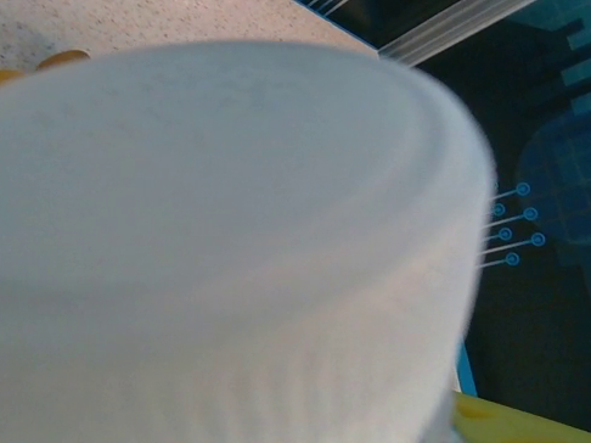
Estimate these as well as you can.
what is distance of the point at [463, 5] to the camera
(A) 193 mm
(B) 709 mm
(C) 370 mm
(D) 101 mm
B
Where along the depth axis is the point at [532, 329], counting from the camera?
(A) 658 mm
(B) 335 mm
A
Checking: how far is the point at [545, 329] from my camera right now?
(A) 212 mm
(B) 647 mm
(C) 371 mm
B
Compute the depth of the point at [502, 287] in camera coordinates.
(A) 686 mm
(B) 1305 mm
A
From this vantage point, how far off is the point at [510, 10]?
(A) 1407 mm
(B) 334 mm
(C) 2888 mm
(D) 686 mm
D
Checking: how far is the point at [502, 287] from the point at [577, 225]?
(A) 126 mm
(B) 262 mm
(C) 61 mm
A
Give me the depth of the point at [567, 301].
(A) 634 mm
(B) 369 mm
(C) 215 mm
A
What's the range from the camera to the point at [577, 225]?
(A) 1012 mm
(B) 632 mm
B
